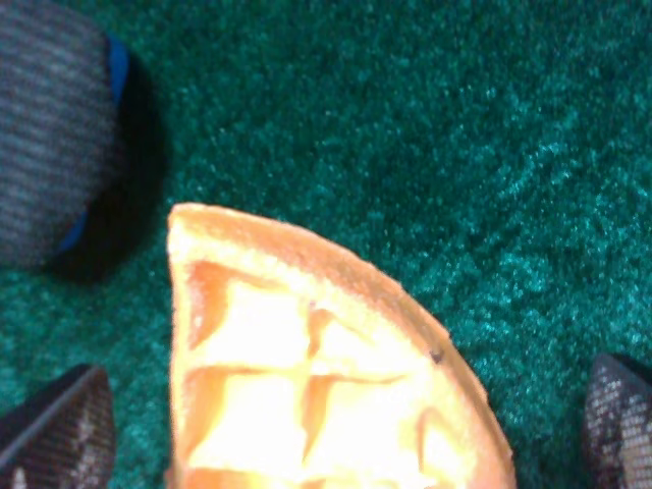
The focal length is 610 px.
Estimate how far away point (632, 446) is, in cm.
10.2
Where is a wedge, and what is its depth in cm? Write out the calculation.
Position in the image: (305, 387)
Endpoints: (172, 345), (453, 345)
Apparent span = 453 − 172 = 281 px
Actual span ≈ 6.0 cm
Distance = focal length × actual span ÷ apparent span = 610 × 6.0 ÷ 281 = 13.0 cm
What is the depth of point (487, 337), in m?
0.161
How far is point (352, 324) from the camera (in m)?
0.122
